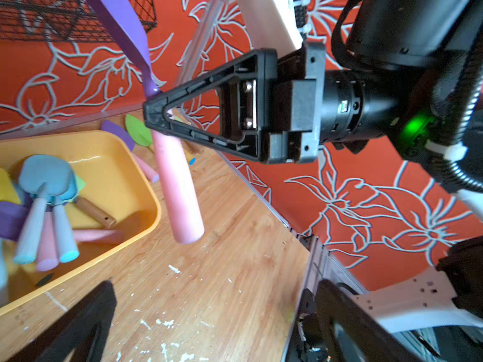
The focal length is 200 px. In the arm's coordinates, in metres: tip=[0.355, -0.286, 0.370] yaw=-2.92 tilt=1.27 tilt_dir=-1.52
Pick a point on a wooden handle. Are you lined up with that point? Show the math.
Wooden handle: pixel (106, 220)
Going straight down, the gripper lands at: (110, 352)
Error right in the picture ≈ -0.072 m
Error up in the picture ≈ 0.181 m
Picture right, in the arm's axes = (cos(yaw), sin(yaw)) = (cos(-2.92), sin(-2.92)) = (-0.976, -0.220)
Picture up, in the arm's axes = (-sin(yaw), cos(yaw)) = (0.220, -0.976)
Move = error right × picture right + error up × picture up = -0.072 × (-0.976, -0.220) + 0.181 × (0.220, -0.976) = (0.110, -0.161) m
Target = tip + move = (0.355, -0.286) + (0.110, -0.161) = (0.465, -0.447) m
Distance to move = √(0.110² + (-0.161)²) = 0.195 m
Lined up (within 0.02 m)? 0.195 ≥ 0.02, so no
